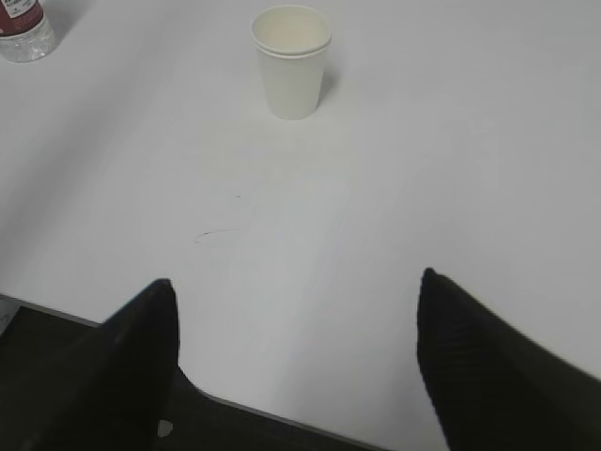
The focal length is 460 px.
- please estimate depth for the cup @ x=291, y=60
(in cm)
- 40.7 cm
- Let me check the distance from pixel x=405, y=312 to the cup @ x=291, y=60. (in cm)
- 23.4 cm
- If you measured from the camera, would pixel x=382, y=180 or pixel x=218, y=422 be closer?
- Pixel x=382, y=180
